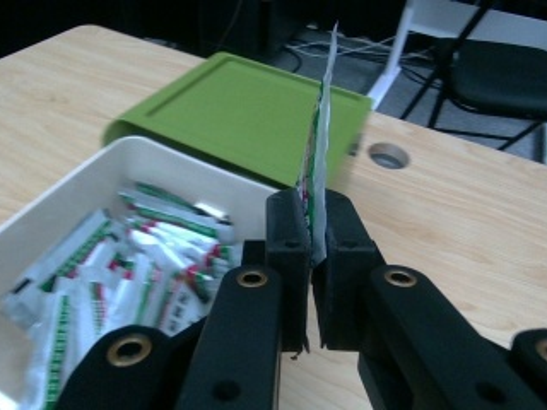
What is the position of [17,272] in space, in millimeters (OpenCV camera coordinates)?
(-140, 37, 200)

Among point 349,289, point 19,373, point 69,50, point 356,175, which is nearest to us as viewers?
point 349,289

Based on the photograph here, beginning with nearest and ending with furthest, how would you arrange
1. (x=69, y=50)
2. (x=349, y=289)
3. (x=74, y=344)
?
(x=349, y=289)
(x=74, y=344)
(x=69, y=50)

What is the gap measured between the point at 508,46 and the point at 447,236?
43.06 inches

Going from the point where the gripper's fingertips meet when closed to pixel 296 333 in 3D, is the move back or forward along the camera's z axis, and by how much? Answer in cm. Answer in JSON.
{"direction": "back", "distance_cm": 3.3}

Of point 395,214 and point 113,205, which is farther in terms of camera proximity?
point 395,214

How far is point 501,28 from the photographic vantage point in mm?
1699

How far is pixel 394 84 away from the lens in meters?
1.842

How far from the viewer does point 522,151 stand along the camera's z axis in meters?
1.557

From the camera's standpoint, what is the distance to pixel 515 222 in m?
0.383

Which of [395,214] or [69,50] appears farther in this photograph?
[69,50]

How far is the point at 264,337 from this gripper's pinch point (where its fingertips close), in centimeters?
5.8

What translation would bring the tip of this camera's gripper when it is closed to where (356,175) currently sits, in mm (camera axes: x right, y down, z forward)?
(85, -40, 302)

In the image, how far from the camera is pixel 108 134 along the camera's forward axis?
0.767ft

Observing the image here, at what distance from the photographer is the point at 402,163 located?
45.8 centimetres

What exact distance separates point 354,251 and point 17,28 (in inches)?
58.23

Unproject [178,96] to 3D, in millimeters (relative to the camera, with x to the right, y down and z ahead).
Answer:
(-68, -78, 264)

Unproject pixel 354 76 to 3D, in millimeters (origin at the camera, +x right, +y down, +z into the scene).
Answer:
(411, -655, 1888)

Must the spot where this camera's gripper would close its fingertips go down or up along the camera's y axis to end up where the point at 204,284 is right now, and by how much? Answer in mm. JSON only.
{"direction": "down", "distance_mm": 41}

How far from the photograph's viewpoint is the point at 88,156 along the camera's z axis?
1.304ft

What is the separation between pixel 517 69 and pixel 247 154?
1133 millimetres

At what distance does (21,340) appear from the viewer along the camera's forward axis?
0.703 feet

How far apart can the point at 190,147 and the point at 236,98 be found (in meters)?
0.064

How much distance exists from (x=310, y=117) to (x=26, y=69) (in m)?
0.466

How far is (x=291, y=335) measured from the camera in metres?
0.080

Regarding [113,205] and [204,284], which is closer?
[204,284]

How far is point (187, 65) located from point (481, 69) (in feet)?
2.802
